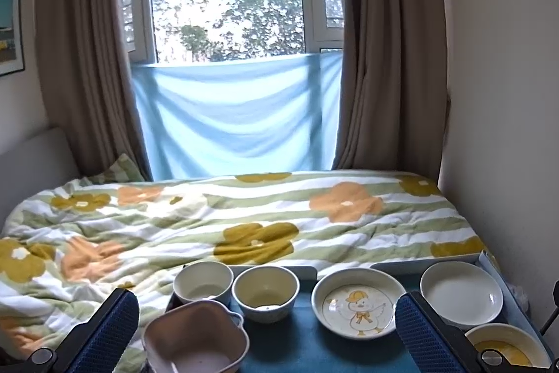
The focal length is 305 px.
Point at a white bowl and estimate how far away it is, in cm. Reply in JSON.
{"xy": [203, 283], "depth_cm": 57.1}
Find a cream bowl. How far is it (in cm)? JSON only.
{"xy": [265, 294], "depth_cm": 54.4}
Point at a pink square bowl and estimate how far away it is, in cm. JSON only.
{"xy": [193, 350], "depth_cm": 45.1}
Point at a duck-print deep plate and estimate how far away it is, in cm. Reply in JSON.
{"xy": [358, 304], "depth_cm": 51.8}
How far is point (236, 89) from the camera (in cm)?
154.0
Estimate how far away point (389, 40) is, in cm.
121.6
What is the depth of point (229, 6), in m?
1.37
